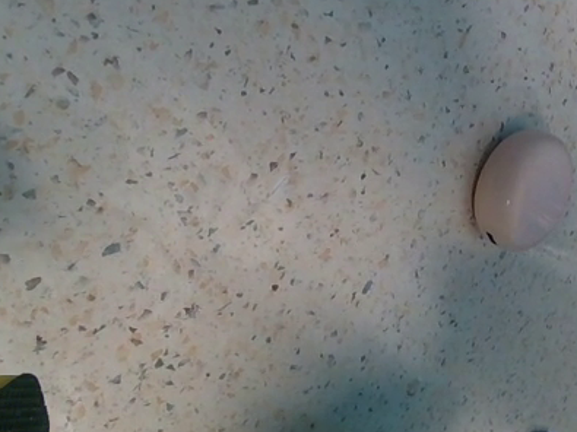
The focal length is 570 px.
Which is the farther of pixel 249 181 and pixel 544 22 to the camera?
pixel 544 22

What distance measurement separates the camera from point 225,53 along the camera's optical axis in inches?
5.58

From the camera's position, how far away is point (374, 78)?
17.5 centimetres

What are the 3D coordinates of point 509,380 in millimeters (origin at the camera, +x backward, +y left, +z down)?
(-291, -114, 85)

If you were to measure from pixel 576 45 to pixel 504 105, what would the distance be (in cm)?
5.4

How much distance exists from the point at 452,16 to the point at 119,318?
14.2 cm

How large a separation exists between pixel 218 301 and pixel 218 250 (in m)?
0.016

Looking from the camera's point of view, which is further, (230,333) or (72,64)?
(230,333)

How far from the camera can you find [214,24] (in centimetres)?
13.8

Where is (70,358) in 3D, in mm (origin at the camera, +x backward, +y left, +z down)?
(-141, 53, 35)

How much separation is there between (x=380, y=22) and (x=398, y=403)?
15.1 centimetres

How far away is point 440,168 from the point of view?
0.207 metres

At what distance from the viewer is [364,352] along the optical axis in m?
0.211

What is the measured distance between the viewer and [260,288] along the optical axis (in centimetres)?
17.1

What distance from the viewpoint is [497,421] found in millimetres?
296

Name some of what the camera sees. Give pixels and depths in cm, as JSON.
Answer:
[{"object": "pink round case", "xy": [522, 190], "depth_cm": 20.9}]

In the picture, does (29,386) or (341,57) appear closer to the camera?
(29,386)

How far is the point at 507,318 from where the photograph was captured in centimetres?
27.2
